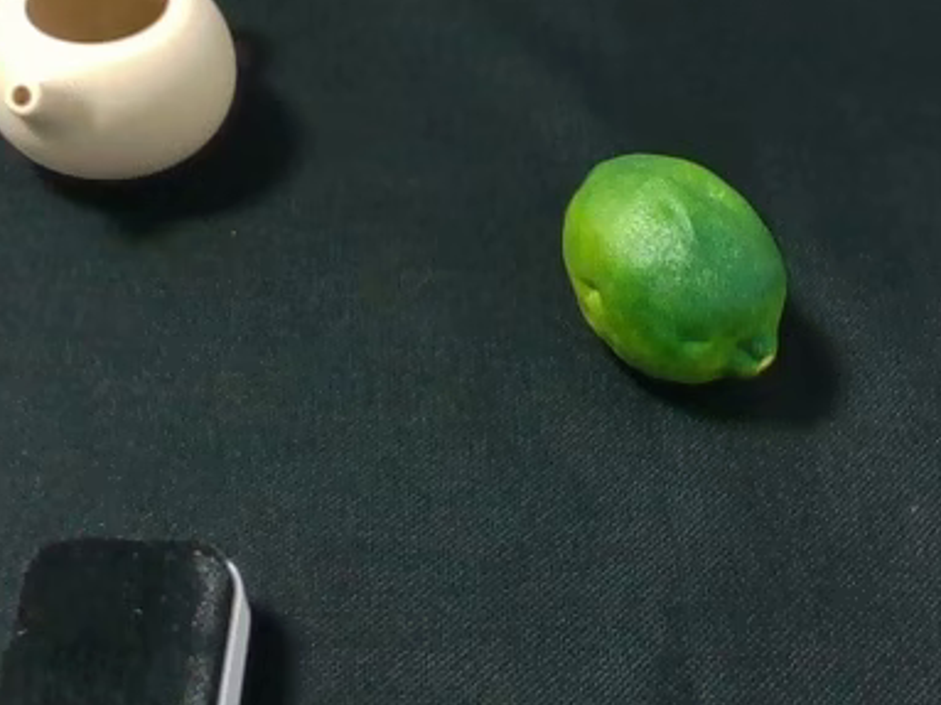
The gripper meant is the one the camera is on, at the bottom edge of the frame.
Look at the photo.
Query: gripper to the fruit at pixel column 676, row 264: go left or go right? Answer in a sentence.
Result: The answer is right.
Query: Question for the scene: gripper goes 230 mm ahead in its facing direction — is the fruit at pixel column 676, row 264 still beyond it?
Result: Yes.
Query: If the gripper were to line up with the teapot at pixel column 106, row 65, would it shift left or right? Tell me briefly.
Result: left
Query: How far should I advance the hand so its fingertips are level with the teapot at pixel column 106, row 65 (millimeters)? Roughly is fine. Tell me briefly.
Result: 379 mm along the approach axis.
